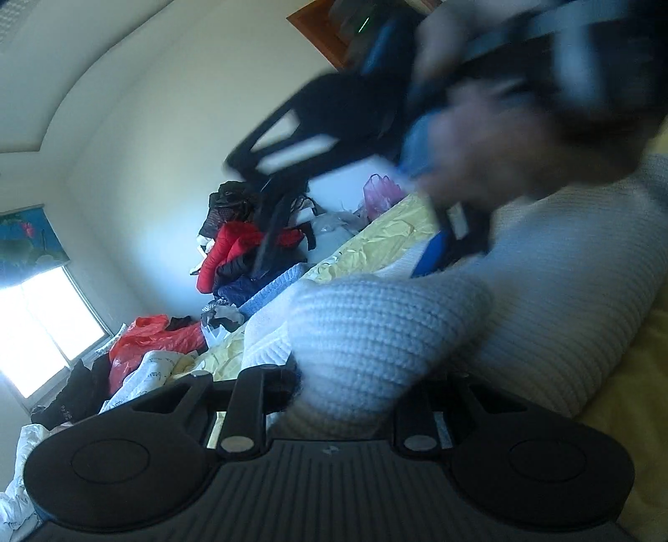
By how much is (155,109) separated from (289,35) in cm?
126.0

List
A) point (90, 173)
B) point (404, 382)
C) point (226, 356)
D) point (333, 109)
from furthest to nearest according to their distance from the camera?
point (90, 173)
point (226, 356)
point (333, 109)
point (404, 382)

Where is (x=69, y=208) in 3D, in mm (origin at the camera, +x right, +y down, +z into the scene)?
(-2528, -681, 2222)

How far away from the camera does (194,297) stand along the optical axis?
2.547m

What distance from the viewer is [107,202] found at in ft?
7.635

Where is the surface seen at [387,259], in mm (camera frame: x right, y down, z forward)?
(81, -26, 432)

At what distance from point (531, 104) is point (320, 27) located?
2.606m

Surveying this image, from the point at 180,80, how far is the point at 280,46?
34.11 inches

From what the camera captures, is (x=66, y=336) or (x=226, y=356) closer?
(x=226, y=356)

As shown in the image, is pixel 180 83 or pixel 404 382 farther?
pixel 180 83

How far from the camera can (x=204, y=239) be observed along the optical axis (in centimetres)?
198.0

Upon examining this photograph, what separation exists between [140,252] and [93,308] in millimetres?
677

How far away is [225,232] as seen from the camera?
1661mm

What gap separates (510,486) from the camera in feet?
0.137

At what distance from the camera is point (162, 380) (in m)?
0.594

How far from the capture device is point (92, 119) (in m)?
1.985

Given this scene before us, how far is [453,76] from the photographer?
0.404ft

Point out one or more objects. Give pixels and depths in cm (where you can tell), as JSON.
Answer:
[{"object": "brown wooden door", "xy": [321, 29], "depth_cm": 188.5}, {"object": "blue floral blind", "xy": [25, 242]}]
